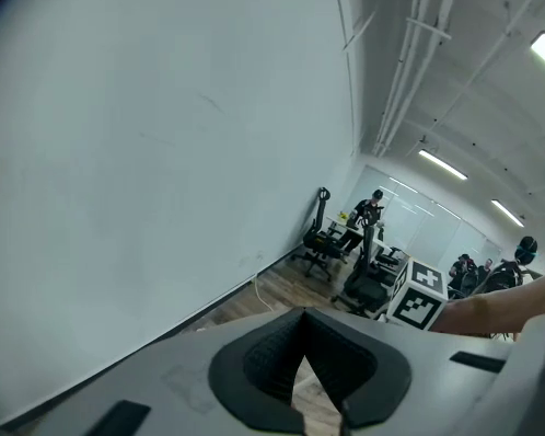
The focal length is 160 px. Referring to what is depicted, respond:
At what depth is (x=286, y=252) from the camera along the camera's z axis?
222.7cm

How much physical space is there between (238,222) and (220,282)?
0.449 metres

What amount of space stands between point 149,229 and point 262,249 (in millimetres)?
1004

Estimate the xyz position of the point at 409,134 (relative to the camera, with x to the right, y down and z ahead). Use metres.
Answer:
(3.185, -2.111, 2.914)

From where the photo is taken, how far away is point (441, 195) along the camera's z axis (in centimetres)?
288.9

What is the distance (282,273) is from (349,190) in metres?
3.254

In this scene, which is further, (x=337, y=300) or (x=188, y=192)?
(x=337, y=300)

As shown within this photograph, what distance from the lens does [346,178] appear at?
362.5 cm

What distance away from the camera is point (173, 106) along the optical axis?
15.29 inches

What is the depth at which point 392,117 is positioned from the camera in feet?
6.357

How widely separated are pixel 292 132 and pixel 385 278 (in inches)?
71.45

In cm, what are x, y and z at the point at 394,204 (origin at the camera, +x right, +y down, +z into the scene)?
(314.8, -40.4, 358.1)

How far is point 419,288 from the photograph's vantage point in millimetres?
148

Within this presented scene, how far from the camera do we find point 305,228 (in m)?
2.548

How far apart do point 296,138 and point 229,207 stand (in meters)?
0.610

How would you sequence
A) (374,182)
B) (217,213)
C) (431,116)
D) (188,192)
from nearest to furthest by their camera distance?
1. (188,192)
2. (217,213)
3. (431,116)
4. (374,182)

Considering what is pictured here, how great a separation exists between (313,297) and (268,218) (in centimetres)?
107.3

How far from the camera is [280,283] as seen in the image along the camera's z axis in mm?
1718

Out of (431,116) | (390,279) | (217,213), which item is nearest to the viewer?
(217,213)

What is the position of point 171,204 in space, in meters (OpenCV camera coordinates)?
(-0.350, -0.049, 0.544)

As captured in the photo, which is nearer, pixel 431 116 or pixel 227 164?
pixel 227 164

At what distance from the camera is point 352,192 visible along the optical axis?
13.456 ft

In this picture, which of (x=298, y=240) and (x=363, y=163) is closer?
(x=298, y=240)
